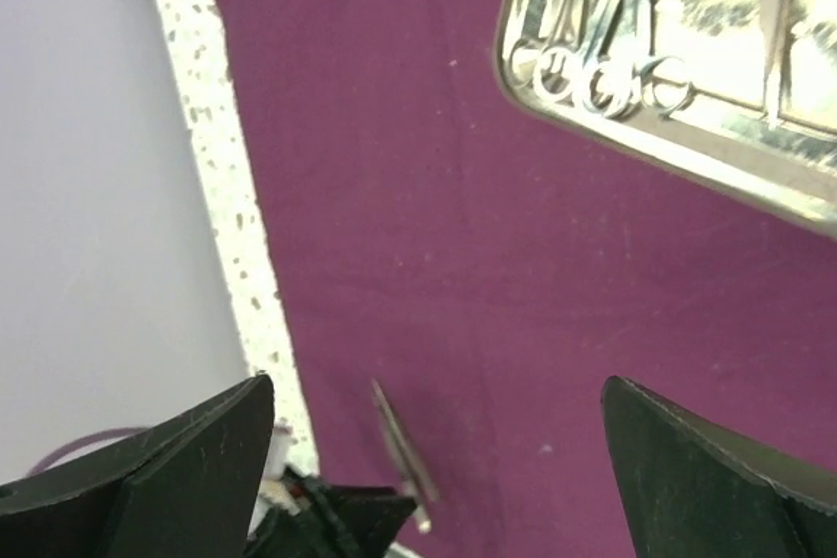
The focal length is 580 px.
Looking down the gripper's axis, how far ahead of the tips is the shiny rectangular steel tray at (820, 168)?
Roughly 13.0 centimetres ahead of the tips.
How far does the hand need to go straight ahead to be even with the scissors at (419, 487)?
14.8 centimetres along the approach axis.
sideways move needed to align with the scissors at (419, 487)?
Probably 2.1 centimetres to the left.
